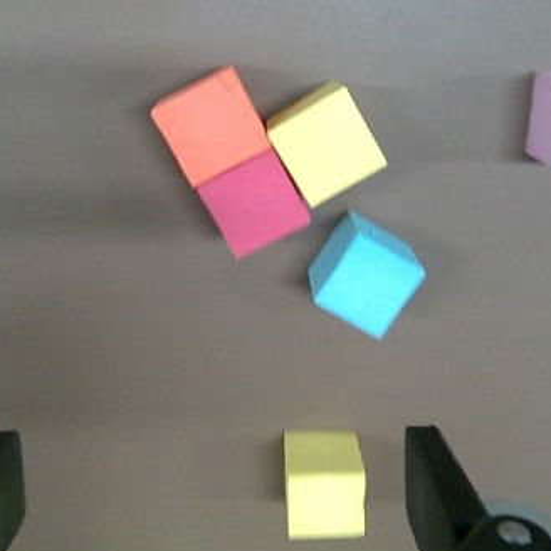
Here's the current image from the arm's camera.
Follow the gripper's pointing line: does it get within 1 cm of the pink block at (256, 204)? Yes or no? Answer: No.
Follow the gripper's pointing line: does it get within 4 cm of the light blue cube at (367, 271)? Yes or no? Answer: No.
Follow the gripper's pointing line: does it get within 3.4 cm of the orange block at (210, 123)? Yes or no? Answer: No.
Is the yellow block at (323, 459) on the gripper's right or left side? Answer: Right.
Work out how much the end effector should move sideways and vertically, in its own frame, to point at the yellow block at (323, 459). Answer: Right by 69 mm and down by 197 mm.
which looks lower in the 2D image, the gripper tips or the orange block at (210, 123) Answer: The gripper tips.
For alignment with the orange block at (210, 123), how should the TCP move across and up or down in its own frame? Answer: Left by 18 mm and up by 80 mm.
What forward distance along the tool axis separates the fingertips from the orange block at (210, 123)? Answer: 286 mm.
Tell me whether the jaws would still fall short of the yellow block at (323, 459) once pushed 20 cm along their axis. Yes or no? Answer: Yes.
